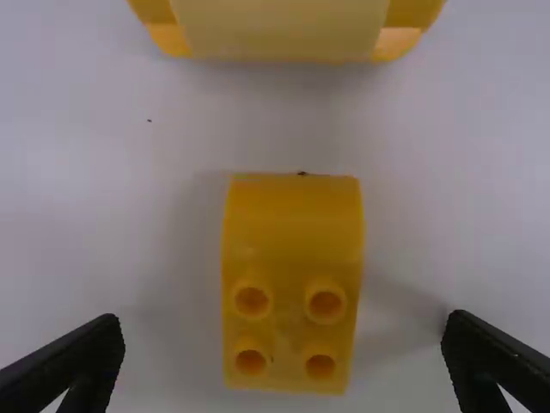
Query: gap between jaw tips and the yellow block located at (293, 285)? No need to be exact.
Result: roughly 1 in
